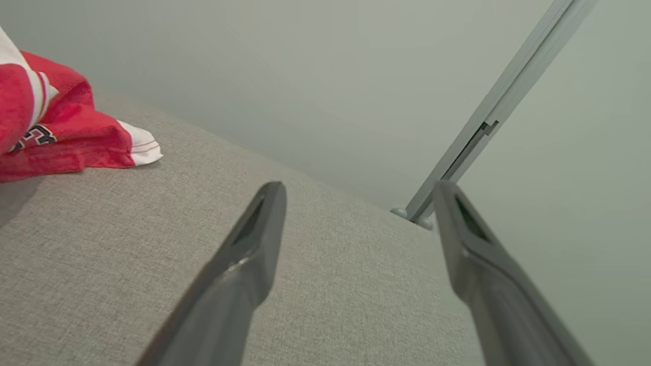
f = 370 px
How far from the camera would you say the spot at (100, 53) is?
66.4 cm.
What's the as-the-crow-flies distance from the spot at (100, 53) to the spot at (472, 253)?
76.1 cm.
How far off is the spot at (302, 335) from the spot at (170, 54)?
57.2 cm.
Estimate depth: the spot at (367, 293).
32.5 cm.
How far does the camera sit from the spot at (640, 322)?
92.8 cm.
